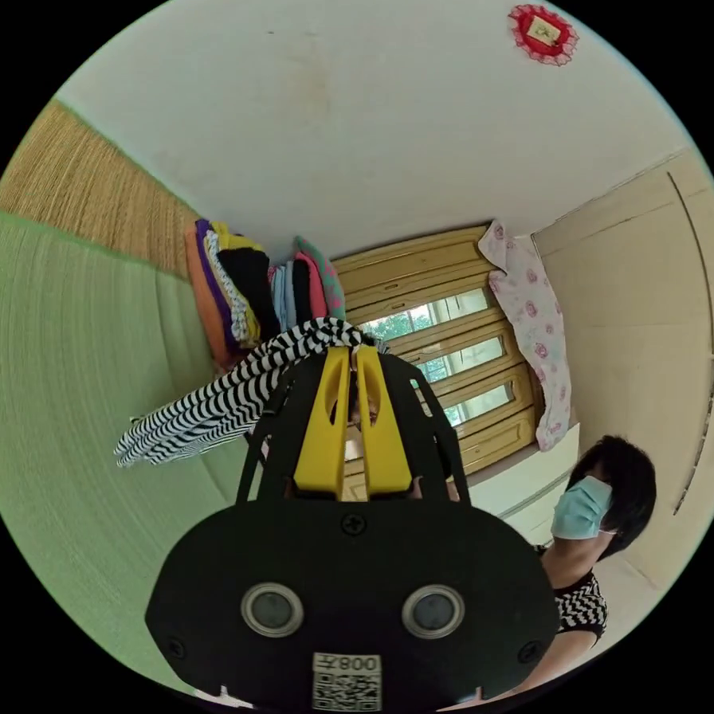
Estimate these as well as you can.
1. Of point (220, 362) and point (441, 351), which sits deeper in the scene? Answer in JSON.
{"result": "point (441, 351)"}
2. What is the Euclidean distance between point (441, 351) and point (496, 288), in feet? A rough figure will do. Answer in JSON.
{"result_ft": 3}
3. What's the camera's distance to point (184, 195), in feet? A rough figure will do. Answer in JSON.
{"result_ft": 2}
